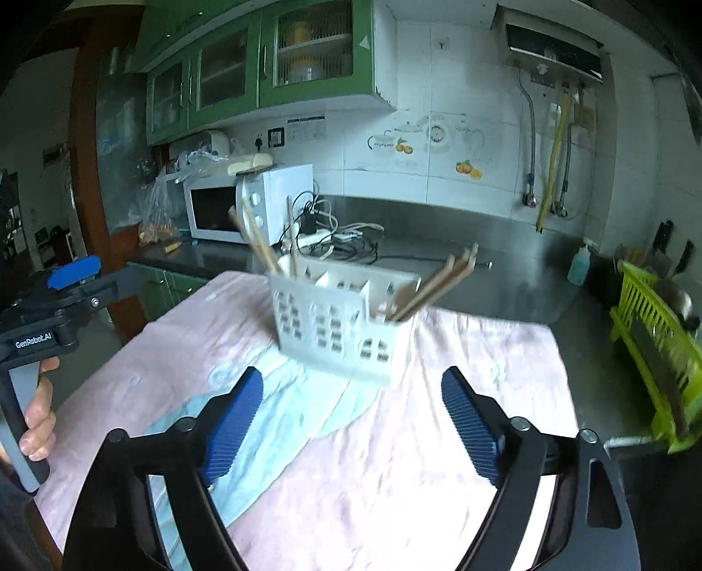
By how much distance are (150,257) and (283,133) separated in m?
0.756

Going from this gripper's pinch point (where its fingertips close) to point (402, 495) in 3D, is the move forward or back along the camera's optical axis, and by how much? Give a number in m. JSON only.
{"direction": "forward", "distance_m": 0.094}

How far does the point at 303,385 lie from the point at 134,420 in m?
0.269

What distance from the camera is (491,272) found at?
0.726 metres

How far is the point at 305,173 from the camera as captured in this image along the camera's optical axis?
0.910 metres

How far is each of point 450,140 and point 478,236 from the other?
370mm

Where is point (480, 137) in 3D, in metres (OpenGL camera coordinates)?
(0.458, 0.569, -0.748)

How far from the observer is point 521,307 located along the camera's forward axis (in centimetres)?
56.1

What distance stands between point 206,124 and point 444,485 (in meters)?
1.170

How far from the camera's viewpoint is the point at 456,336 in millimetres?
448

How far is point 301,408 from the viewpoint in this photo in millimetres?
325

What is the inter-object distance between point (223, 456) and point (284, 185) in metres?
0.870

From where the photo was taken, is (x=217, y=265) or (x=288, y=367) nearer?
(x=288, y=367)

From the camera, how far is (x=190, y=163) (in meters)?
0.792

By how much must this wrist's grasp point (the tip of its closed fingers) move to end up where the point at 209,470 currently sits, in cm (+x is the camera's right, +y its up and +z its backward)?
(-4.1, -1.2, 7.2)

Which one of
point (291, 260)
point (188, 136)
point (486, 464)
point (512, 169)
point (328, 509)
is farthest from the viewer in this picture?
point (188, 136)

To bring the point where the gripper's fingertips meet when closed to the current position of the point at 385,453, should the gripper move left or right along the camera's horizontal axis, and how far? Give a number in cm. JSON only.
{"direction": "right", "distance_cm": 3.8}

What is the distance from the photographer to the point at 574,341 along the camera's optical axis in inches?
17.10

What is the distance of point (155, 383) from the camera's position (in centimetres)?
33.4

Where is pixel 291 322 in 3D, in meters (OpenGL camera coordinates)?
(-0.080, -0.032, -0.363)

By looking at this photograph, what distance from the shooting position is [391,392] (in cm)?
35.0

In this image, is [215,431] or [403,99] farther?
[403,99]

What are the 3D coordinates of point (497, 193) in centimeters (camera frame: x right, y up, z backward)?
(53.8, 38.3, -82.6)

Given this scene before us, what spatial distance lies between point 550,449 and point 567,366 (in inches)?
18.60

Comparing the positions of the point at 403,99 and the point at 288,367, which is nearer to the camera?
the point at 288,367

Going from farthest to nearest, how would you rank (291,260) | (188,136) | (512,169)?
(188,136)
(512,169)
(291,260)

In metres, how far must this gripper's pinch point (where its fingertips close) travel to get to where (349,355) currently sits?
0.223
